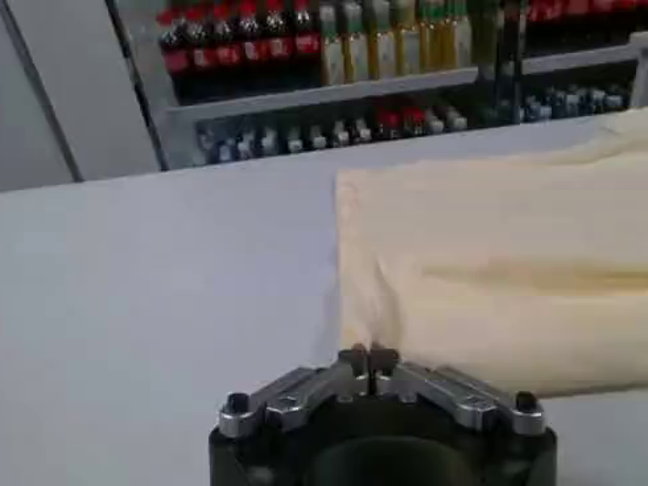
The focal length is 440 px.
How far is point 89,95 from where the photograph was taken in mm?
1820

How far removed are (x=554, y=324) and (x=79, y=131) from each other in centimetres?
208.2

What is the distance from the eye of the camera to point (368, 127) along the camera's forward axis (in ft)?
4.52

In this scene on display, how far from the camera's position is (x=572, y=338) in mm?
226

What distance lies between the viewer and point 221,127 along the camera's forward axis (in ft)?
4.91

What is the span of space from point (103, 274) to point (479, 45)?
3.883 ft

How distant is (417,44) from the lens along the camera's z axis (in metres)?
1.21

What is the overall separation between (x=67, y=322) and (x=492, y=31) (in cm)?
119.0

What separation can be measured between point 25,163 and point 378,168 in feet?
6.59

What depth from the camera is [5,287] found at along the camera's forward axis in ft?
1.22

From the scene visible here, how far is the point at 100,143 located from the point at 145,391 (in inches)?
76.51

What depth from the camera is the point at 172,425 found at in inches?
8.87

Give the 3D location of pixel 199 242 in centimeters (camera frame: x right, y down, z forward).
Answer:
(-11.1, 0.0, 39.6)

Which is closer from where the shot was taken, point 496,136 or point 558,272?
point 558,272

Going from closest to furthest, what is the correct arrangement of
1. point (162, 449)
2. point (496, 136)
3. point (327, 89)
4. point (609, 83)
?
point (162, 449) → point (496, 136) → point (327, 89) → point (609, 83)

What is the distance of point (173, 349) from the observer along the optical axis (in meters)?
0.28

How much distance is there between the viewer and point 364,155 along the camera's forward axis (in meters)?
0.53

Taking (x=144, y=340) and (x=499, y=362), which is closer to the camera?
(x=499, y=362)

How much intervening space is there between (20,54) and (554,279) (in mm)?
2111

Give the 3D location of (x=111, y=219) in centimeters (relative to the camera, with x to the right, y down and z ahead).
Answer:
(-22.2, -2.4, 46.5)

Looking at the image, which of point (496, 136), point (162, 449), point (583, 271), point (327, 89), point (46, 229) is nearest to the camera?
point (162, 449)

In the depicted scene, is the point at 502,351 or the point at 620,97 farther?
the point at 620,97

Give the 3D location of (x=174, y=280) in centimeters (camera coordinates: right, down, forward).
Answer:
(-11.7, 3.0, 34.7)
